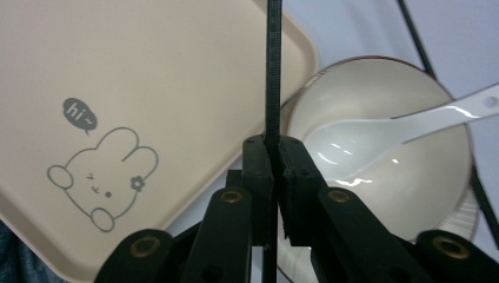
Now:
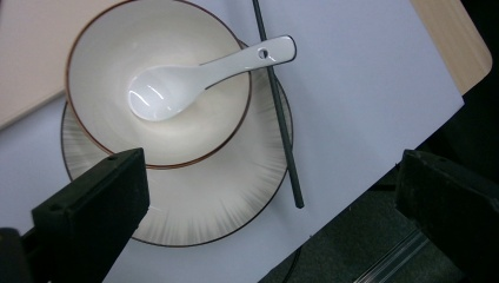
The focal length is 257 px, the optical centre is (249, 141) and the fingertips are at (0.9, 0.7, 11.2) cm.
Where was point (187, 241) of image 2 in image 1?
out of view
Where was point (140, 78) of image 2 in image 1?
[315, 136]
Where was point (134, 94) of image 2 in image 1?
[315, 153]
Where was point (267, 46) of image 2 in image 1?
[494, 94]
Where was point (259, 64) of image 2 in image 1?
[485, 113]
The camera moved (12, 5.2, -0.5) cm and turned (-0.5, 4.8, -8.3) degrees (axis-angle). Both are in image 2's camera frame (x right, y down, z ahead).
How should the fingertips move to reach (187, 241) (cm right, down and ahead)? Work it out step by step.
In image 1: out of view, so can't triangulate
Estimated depth ≈ 20.6 cm
Right of the camera = (x − centre x) × depth ÷ focal length = (187 − 249) × 20.6 ÷ 257 = -5.0 cm
Down from the camera = (y − centre y) × depth ÷ focal length = (241 − 141) × 20.6 ÷ 257 = 8.0 cm
From the fingertips = (right, down, depth) − fingertips = (-5.0, 8.0, 20.6) − (0.9, 0.7, 11.2) = (-5.9, 7.3, 9.4) cm
Would the fingertips close on that exact spot? no
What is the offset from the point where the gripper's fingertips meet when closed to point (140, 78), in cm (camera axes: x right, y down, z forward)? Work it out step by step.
In image 1: (315, 136)
Lens distortion: small
Corrected for the turn = (315, 136) rotated by (0.5, -4.8, 8.3) degrees = (293, 142)
Disparity in x = 293 − 140 = 153 px
Pixels from centre = 293 − 249 = 44 px
Depth = (focal length × move right − pixels from centre × move ahead) ÷ disparity = (257 × 12 − 44 × (-0.5)) ÷ 153 = (3084 − (-22)) ÷ 153 = 3106 ÷ 153 = 20.3 cm
Right of the camera = (x − centre x) × depth ÷ focal length = (140 − 249) × 20.3 ÷ 257 = -8.6 cm
Down from the camera = (y − centre y) × depth ÷ focal length = (78 − 141) × 20.3 ÷ 257 = -5.0 cm
From the fingertips = (right, down, depth) − fingertips = (-8.6, -5.0, 20.3) − (0.9, 0.7, 11.2) = (-9.5, -5.7, 9.1) cm
Would the fingertips close on that exact spot? no
